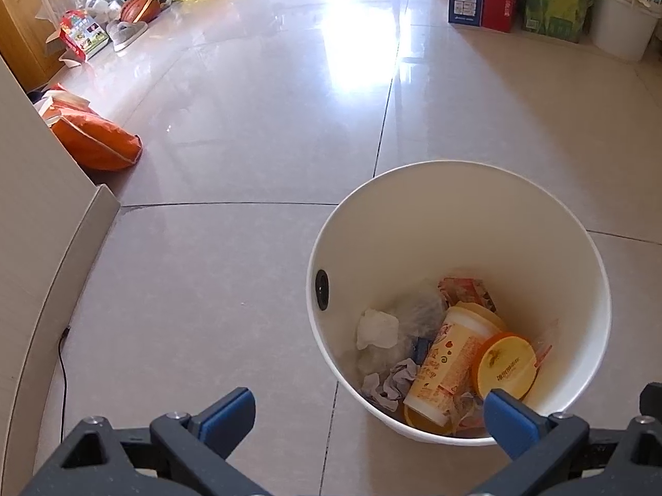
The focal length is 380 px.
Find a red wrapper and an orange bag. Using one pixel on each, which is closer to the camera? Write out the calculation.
Red wrapper: pixel (468, 292), depth ≈ 44.3 cm
Orange bag: pixel (94, 137), depth ≈ 61.3 cm
Compare the depths: 44.3 < 61.3
Closer: red wrapper
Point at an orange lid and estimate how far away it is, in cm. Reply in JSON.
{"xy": [509, 365], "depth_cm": 35.5}
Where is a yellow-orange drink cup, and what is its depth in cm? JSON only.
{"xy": [446, 363], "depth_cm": 40.3}
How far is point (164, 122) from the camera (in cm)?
83.4
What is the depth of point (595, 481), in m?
0.061
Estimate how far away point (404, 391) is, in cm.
43.3
